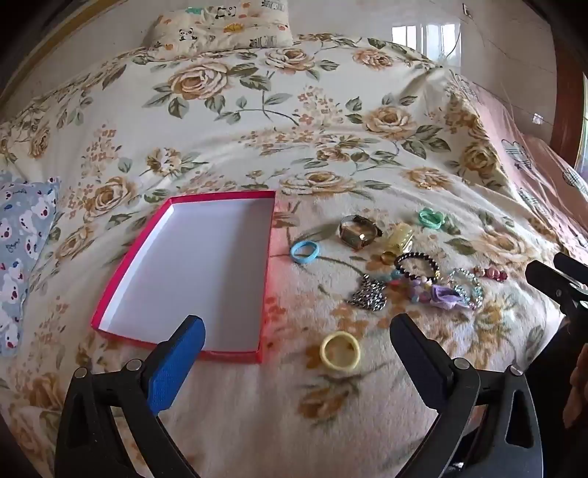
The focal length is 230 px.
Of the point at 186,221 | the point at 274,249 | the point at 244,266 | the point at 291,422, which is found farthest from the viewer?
the point at 186,221

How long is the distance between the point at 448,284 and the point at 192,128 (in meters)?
0.635

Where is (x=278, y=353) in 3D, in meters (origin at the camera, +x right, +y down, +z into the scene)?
(-0.019, 0.091, 0.190)

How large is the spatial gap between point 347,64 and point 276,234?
0.607 meters

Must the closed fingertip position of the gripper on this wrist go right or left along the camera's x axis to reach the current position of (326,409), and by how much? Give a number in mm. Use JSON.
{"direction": "right", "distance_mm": 22}

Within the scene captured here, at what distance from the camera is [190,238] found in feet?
1.067

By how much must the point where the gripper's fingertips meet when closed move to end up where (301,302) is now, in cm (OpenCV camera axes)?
(0.4, 1.7, 10.1)

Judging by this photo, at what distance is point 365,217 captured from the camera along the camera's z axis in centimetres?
33.5

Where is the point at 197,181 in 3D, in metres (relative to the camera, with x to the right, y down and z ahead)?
(-0.239, -0.169, 0.482)

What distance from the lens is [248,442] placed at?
0.425 feet

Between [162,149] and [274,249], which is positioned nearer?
[274,249]

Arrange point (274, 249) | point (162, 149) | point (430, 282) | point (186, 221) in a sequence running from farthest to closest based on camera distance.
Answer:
point (162, 149), point (186, 221), point (274, 249), point (430, 282)

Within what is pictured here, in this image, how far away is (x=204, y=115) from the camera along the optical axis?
48.0cm

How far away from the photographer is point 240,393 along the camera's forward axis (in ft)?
0.534

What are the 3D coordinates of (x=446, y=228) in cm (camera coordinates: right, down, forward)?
(23.2, -3.8, 30.2)

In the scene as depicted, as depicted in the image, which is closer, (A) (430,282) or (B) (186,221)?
(A) (430,282)

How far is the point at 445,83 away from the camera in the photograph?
0.506 m

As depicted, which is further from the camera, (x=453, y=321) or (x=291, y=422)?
(x=453, y=321)

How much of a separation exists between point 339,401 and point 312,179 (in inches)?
14.94

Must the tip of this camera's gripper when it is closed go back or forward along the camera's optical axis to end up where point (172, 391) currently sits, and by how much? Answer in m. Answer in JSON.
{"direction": "back", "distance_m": 0.065}

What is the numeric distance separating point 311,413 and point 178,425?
0.121 meters

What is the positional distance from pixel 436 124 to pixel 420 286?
2.118 ft

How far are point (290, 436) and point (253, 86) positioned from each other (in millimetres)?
697

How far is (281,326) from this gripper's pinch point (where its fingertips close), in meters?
0.090

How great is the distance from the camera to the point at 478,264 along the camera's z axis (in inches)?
9.39

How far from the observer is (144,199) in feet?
1.451

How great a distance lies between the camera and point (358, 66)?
514 mm
